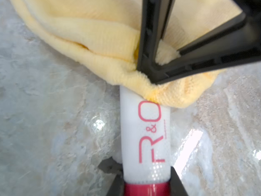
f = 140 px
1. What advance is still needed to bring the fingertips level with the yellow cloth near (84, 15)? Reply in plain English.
To be level with the yellow cloth near (84, 15), the gripper must still advance 41 millimeters.
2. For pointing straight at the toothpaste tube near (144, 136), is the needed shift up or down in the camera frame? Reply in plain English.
In the camera picture, the vertical way to aim at the toothpaste tube near (144, 136) is up.
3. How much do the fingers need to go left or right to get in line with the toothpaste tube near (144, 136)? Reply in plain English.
For the fingers to line up with the toothpaste tube near (144, 136), the hand should shift 2 millimeters left.
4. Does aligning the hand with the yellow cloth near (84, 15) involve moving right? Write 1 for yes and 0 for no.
0
